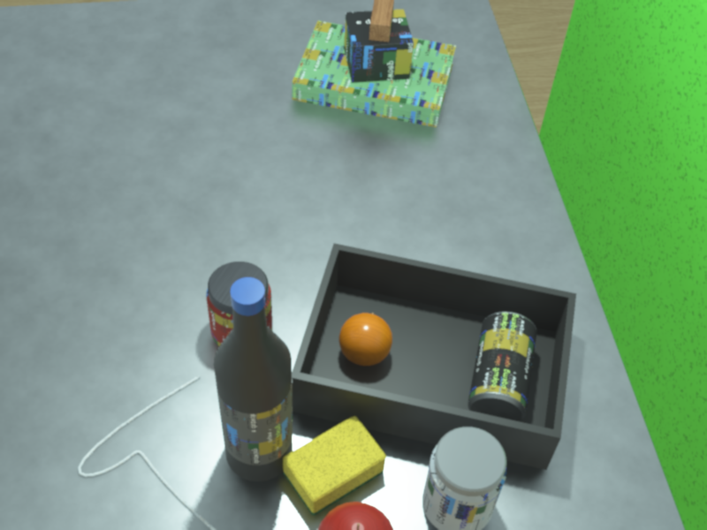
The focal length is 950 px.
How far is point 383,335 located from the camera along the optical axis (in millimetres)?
1107

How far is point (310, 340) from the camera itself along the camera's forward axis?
3.555 feet

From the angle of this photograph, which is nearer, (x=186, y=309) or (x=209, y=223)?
(x=186, y=309)

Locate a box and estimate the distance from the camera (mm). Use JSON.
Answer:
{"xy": [377, 53], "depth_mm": 1378}

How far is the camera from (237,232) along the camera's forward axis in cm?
127.1

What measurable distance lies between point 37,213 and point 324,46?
0.504 metres

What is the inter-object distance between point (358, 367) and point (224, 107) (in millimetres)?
498

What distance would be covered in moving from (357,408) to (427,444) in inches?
3.70

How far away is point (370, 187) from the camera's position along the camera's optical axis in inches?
52.47

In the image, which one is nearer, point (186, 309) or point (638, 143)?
point (186, 309)

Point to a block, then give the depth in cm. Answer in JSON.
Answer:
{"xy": [381, 20], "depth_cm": 135.5}

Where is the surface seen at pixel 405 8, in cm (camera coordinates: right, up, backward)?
(8.7, 43.2, -159.3)

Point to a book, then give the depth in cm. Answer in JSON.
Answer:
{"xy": [373, 98], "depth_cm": 140.0}

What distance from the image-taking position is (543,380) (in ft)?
3.750

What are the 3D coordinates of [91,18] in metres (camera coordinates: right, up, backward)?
(-0.426, 0.400, -1.540)

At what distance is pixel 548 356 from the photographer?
1165 millimetres

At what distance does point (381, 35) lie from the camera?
136.4cm

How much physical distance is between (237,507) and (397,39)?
712mm

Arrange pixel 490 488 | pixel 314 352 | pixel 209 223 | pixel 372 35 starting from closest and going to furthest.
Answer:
pixel 490 488, pixel 314 352, pixel 209 223, pixel 372 35

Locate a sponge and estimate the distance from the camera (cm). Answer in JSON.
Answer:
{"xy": [334, 465], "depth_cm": 102.3}

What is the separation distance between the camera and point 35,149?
1.351m
